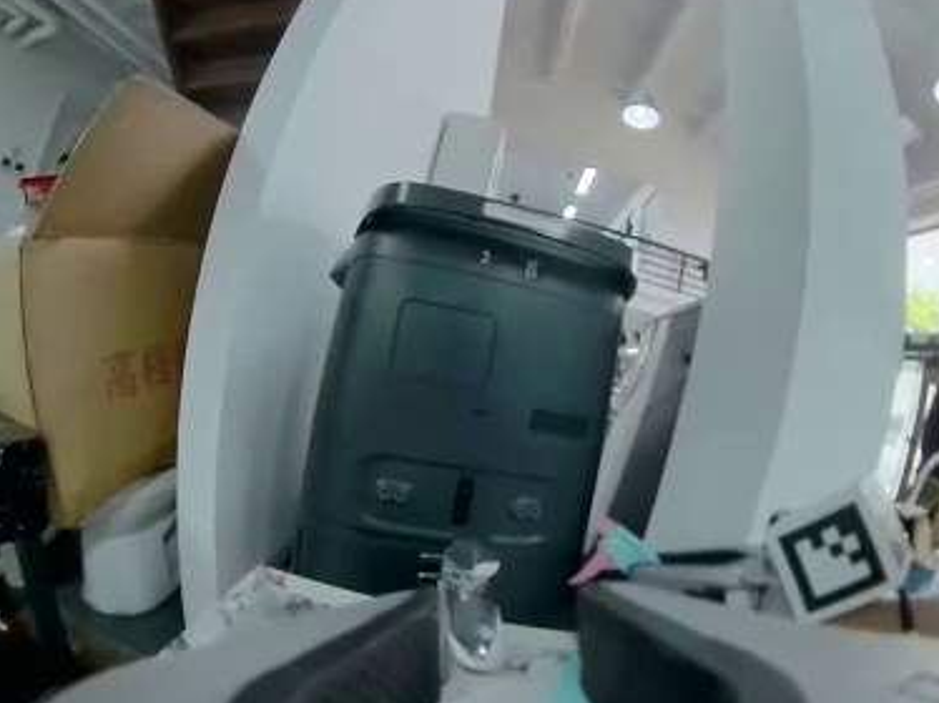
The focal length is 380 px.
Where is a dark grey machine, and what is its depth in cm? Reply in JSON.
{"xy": [465, 395], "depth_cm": 60.2}
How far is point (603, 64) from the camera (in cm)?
397.4
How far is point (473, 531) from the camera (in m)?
0.625
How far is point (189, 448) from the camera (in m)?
0.572
